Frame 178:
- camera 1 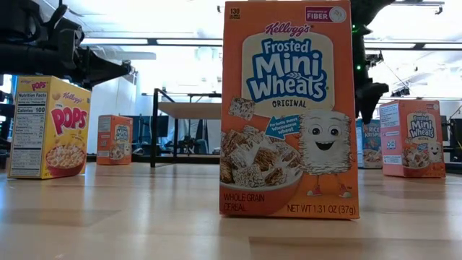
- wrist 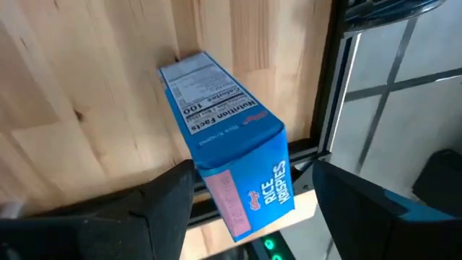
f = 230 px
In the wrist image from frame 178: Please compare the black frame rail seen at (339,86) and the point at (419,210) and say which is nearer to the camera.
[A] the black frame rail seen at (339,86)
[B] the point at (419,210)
[B]
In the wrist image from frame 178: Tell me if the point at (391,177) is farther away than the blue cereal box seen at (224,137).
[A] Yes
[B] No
[A]
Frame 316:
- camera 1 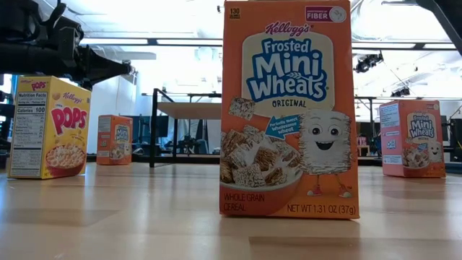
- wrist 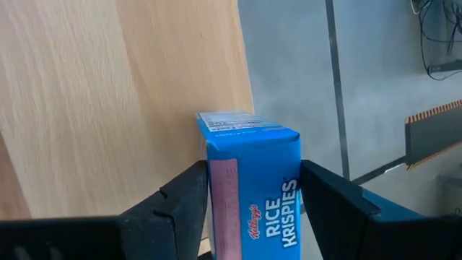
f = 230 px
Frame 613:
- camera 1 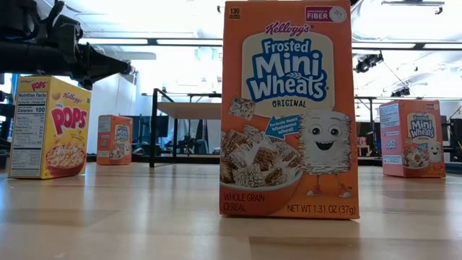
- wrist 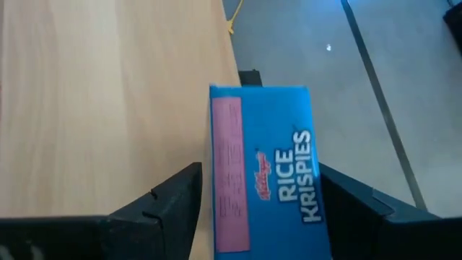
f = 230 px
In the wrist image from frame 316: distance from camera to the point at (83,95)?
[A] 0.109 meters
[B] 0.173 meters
[B]
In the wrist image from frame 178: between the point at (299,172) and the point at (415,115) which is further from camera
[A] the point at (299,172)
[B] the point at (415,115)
[B]
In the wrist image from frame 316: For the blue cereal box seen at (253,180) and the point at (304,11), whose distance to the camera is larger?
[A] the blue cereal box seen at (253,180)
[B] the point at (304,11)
[B]
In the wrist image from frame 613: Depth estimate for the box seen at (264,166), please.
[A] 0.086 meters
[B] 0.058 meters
[A]
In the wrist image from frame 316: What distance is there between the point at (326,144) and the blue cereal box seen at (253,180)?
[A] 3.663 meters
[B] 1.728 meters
[B]
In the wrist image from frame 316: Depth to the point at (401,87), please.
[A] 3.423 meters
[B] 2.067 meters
[B]
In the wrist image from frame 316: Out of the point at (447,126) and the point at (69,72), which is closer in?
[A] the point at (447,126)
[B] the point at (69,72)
[B]
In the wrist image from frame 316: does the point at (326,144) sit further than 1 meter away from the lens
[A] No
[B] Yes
[B]
